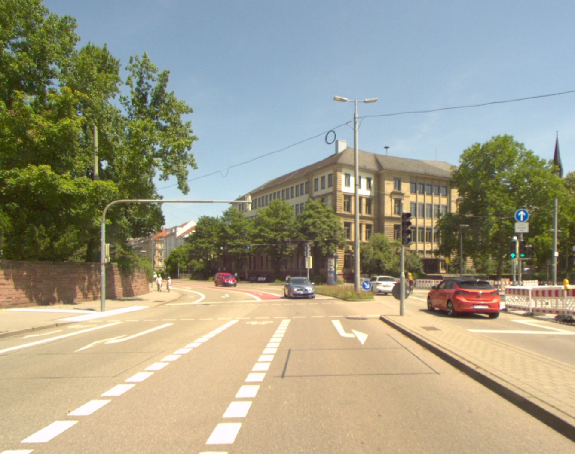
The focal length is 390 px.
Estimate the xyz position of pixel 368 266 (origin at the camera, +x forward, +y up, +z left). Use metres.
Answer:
(59.57, -6.15, -12.78)

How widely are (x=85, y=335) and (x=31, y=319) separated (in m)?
5.66

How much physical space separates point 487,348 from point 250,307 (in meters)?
14.4

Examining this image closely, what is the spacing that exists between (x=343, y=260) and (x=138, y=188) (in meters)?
43.8

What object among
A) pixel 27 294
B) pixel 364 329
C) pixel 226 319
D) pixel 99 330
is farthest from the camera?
pixel 27 294

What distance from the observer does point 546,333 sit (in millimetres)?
10206

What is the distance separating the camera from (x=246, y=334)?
35.7 feet

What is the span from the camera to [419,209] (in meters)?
70.4

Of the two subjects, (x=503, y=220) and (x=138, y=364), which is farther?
(x=503, y=220)

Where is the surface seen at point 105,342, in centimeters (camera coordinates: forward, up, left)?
(1041, -310, 481)

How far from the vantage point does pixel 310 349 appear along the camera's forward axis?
8439 mm

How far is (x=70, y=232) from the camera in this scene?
20.6 metres

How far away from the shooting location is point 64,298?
2205 centimetres

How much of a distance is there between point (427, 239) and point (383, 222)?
10192 millimetres

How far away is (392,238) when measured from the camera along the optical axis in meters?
67.1

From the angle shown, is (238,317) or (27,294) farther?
(27,294)

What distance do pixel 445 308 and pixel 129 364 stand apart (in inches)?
437

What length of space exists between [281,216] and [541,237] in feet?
125

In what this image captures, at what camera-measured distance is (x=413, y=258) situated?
53.5 metres

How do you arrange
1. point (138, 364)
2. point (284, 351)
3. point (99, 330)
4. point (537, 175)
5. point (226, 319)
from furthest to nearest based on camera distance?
point (537, 175) > point (226, 319) > point (99, 330) > point (284, 351) > point (138, 364)

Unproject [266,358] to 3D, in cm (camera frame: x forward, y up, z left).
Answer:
(764, -266, 39)

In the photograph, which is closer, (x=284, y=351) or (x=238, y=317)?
(x=284, y=351)

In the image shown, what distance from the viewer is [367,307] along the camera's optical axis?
18477mm
